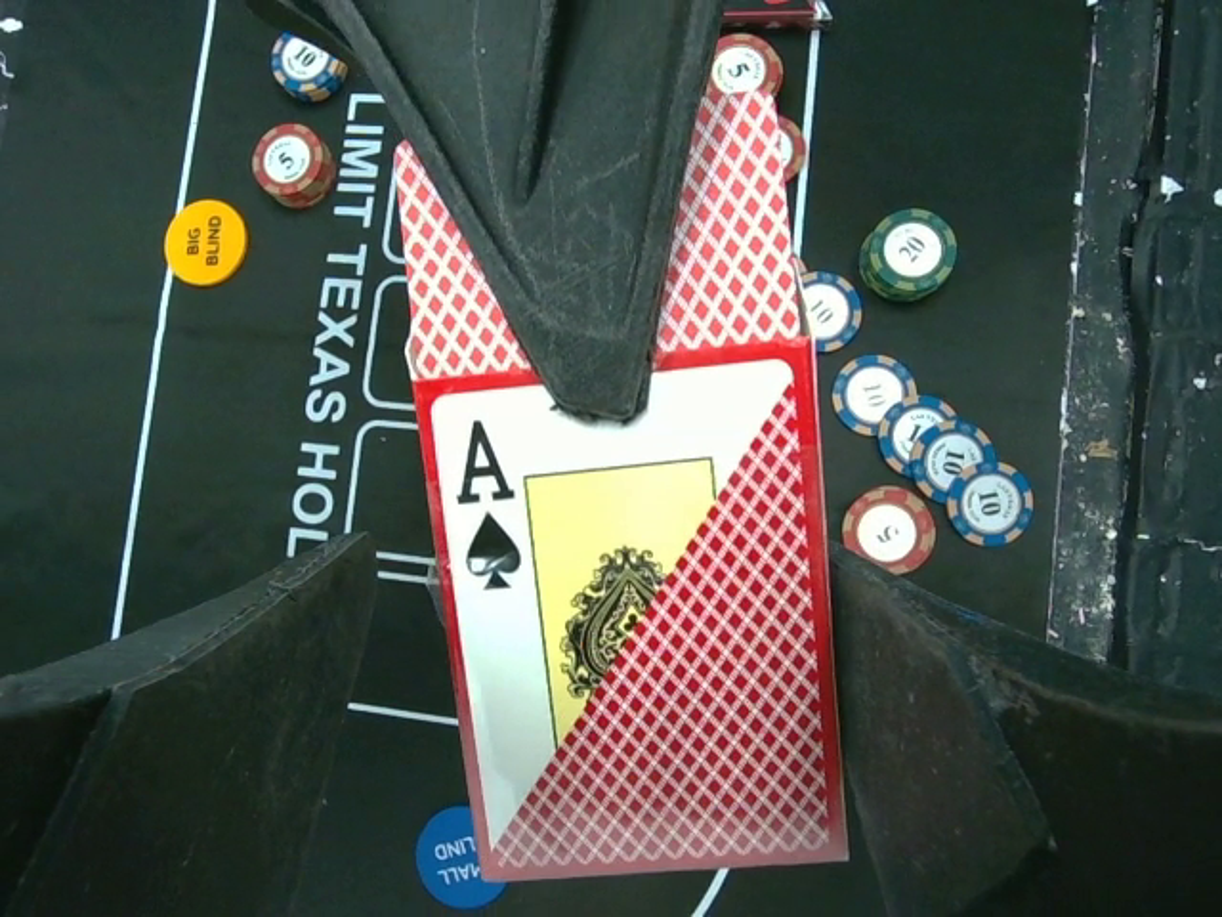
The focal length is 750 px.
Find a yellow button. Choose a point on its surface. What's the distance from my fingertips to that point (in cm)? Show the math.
Where the fingertips would meet: pixel (587, 556), depth ≈ 14.9 cm
Yellow button: pixel (205, 237), depth ≈ 41.6 cm
Forward = object depth − fingertip depth = 41.6 − 14.9 = 26.7 cm
Right of the fingertips ≈ -21.8 cm
Down from the fingertips ≈ -14.5 cm
Total distance = √(forward² + right² + down²) = √(26.7² + (-21.8)² + (-14.5)²) = 37.4 cm
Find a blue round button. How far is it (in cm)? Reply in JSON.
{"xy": [447, 860], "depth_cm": 36.8}
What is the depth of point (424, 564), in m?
0.387
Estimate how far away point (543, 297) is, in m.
0.115
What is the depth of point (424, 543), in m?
0.388
